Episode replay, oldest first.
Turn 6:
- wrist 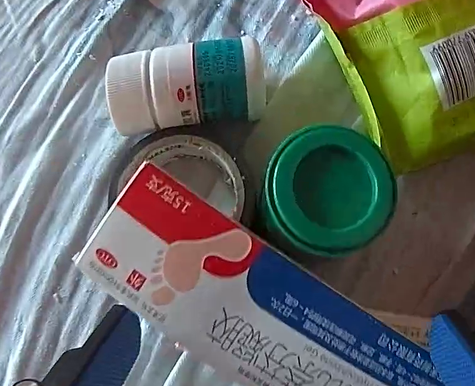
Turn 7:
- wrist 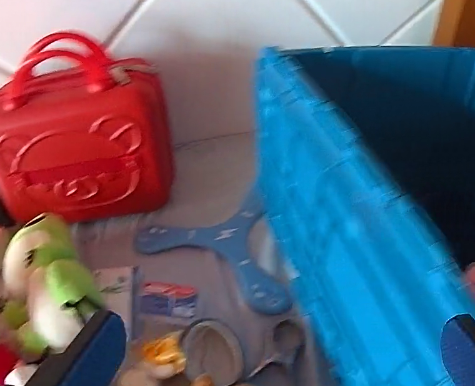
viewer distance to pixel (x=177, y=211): 64.6 centimeters
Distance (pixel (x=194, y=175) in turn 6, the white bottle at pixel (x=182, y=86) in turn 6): 3.4 centimeters
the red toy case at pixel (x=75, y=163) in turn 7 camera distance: 52.9 centimeters
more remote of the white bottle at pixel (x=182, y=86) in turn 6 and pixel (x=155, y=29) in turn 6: pixel (x=155, y=29) in turn 6
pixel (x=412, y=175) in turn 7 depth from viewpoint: 61.2 centimeters
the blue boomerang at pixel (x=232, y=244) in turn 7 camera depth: 58.8 centimeters
